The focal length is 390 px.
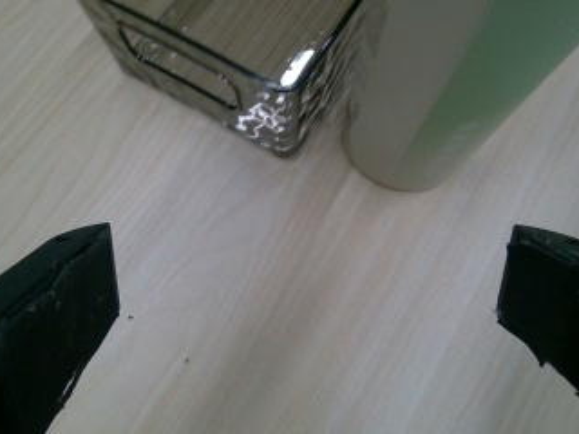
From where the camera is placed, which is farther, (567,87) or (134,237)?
(567,87)

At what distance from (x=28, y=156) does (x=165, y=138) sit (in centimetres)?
9.7

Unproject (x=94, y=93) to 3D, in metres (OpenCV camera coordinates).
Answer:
(-0.141, -0.090, 0.277)

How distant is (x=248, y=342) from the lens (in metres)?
0.224

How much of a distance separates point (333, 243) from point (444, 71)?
0.119m

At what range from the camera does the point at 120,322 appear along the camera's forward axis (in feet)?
0.745

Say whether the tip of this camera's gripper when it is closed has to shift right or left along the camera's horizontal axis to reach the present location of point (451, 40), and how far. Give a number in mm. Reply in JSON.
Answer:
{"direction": "right", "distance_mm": 52}

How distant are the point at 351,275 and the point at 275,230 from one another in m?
0.053

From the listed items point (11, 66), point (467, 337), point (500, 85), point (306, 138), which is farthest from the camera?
point (11, 66)

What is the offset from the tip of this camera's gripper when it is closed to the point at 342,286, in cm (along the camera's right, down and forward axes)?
(2.7, 3.3, 11.9)

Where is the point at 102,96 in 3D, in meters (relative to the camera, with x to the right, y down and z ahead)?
(-0.135, -0.087, 0.276)

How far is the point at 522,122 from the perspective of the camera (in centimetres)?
26.4

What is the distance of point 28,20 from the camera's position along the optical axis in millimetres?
299

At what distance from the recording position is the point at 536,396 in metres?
0.214

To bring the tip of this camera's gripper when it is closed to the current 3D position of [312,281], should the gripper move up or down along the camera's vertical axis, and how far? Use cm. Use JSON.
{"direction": "down", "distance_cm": 3.1}

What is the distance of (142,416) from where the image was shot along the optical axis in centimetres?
21.2

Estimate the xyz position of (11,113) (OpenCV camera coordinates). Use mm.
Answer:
(-201, -75, 273)

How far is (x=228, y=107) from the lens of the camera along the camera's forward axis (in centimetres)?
23.3

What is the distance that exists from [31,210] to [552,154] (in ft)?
1.113

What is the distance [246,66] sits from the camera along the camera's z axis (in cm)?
27.9

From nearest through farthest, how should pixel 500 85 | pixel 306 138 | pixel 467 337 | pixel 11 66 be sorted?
pixel 500 85, pixel 467 337, pixel 306 138, pixel 11 66

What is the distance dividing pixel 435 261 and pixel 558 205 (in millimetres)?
85

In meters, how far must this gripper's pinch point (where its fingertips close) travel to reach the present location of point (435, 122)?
0.101

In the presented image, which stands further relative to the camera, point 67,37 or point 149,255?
point 67,37

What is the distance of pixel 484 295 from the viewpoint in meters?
0.230

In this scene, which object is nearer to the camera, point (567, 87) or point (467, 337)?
point (467, 337)

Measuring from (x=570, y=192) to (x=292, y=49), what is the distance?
20.4cm
